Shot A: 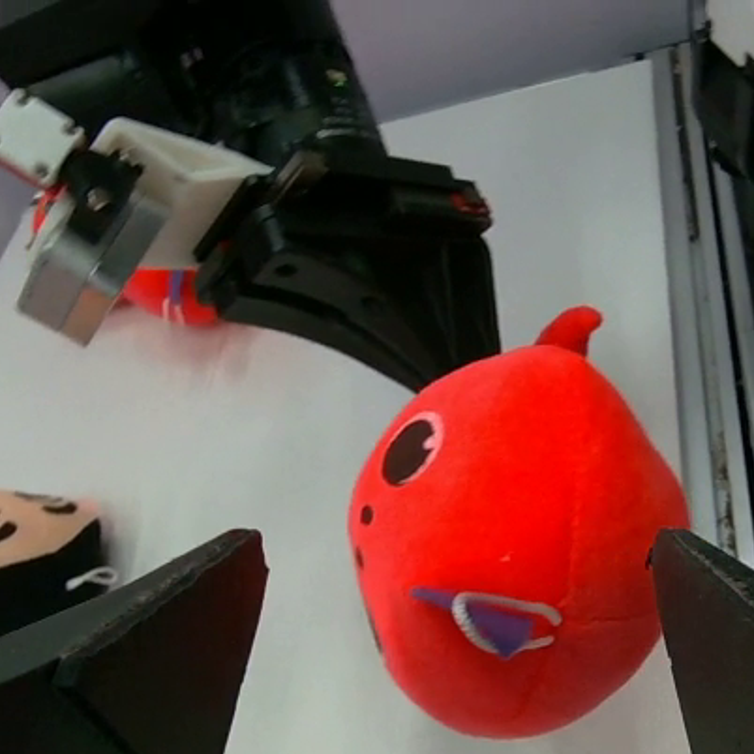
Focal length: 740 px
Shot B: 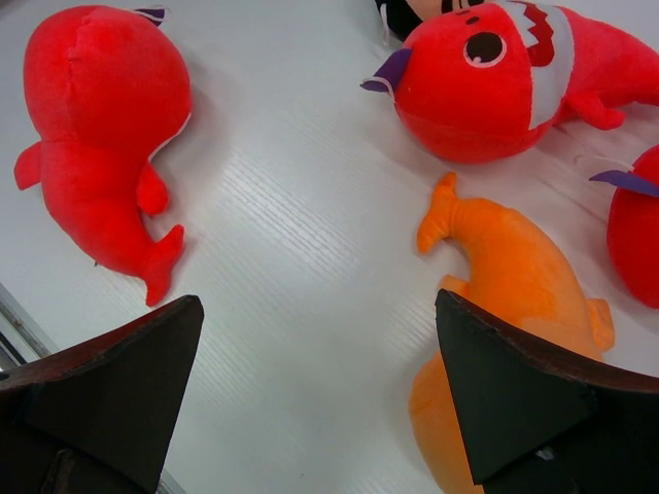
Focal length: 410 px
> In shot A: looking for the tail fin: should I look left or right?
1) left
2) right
2
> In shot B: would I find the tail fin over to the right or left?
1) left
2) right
1
